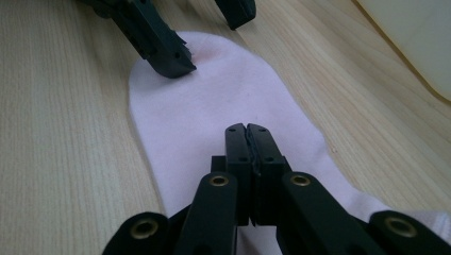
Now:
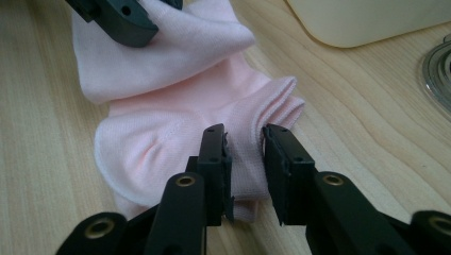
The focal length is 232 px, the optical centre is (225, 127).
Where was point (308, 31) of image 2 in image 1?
[434, 88]
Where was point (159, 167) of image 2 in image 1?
hidden
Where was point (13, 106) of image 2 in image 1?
[126, 145]
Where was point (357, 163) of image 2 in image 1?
out of view
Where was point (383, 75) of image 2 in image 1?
out of view
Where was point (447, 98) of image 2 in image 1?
out of view
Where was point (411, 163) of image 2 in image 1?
out of view
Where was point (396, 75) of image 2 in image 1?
out of view
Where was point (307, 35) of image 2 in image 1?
[429, 91]
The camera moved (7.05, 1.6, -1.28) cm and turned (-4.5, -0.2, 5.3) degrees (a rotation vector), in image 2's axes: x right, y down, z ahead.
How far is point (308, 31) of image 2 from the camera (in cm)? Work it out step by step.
In image 1: (434, 88)
Lens distortion: small
With the camera's turn undone = (434, 88) rotated by (4.5, 0.2, -5.3) degrees = (434, 49)
Disparity in x = 434 − 308 = 126 px
Pixels from centre = 434 − 225 = 209 px
Depth = (focal length × move right − pixels from centre × move ahead) / disparity = (232 × 7.05 − 209 × (-1.28)) / 126 = (1635.6 − (-267.52)) / 126 = 1903.12 / 126 = 15.1 cm
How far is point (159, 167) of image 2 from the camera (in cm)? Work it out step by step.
In image 1: hidden, so can't triangulate
Depth ≈ 9.4 cm
